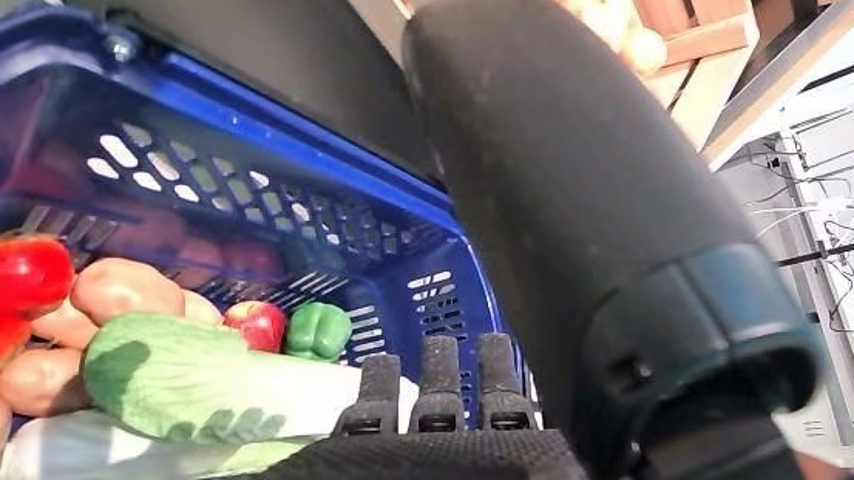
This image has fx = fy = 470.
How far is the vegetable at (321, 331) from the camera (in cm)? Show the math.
True size ≈ 6.7 cm
Edges: (290, 325), (349, 337)
Size in the image = √((349 − 290)² + (337 − 325)²) = 60 px
Depth = focal length × true size / size in the image = 470 × 6.7 / 60 = 52.5 cm
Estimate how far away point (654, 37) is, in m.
0.56
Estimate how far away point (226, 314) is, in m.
0.52
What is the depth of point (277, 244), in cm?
46.5
